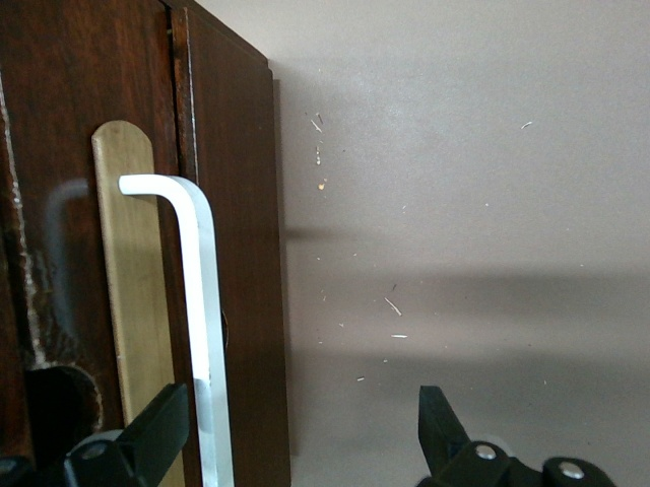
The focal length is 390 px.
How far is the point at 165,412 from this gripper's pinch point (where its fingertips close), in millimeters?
56

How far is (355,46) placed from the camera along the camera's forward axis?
0.27 meters

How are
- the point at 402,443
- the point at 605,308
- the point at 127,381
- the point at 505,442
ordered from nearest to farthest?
the point at 127,381, the point at 605,308, the point at 505,442, the point at 402,443

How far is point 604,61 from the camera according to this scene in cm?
23.2

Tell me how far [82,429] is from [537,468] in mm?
288

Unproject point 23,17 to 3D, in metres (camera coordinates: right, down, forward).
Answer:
(-0.090, -0.068, 0.117)

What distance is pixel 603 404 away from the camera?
0.26m

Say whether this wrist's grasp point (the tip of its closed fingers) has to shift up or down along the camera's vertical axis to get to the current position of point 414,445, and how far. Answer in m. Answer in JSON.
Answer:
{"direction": "down", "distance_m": 0.089}

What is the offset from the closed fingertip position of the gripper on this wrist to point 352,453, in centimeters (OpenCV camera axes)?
(3.0, 10.2, 14.9)

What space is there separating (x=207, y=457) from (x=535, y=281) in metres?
0.22

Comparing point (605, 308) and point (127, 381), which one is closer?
point (127, 381)

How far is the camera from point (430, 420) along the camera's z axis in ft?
0.43

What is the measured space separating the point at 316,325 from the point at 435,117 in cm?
17.3

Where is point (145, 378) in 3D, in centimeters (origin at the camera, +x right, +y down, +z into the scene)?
(-7.5, 5.4, 16.0)

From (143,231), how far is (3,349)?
0.06 meters

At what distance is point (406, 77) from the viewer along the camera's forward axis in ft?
0.86

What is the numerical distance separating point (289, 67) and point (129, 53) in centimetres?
14.6

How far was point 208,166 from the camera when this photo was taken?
0.652 ft

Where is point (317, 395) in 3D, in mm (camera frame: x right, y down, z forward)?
(-9, 118, 314)

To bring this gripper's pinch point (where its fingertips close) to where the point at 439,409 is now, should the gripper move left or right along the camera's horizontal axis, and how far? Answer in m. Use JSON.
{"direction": "right", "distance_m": 0.046}

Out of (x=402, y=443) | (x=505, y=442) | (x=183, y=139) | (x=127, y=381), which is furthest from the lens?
(x=402, y=443)

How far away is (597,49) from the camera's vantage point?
9.15 inches

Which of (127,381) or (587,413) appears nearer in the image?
(127,381)

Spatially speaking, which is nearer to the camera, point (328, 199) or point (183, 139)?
point (183, 139)

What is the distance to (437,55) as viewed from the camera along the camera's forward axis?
0.26 meters

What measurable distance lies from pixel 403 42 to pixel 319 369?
0.805 feet

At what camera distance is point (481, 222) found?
0.865 ft
